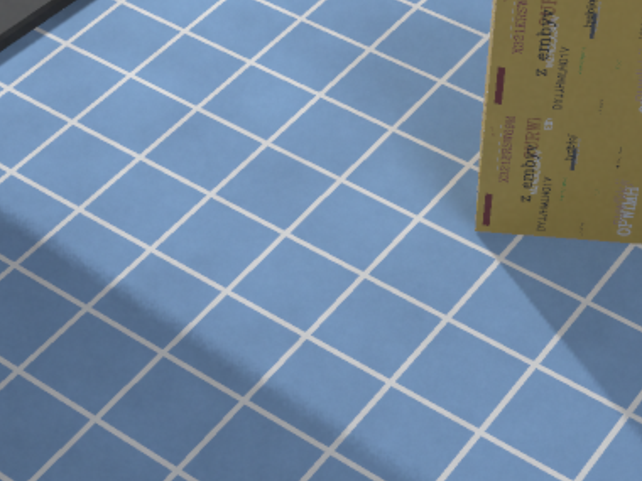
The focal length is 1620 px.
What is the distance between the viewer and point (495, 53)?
63.5 cm

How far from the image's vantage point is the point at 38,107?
76.7 centimetres

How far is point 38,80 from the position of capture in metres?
0.780

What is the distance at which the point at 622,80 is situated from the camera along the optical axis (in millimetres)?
638

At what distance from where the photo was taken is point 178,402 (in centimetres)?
64.4

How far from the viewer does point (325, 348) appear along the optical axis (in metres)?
0.663
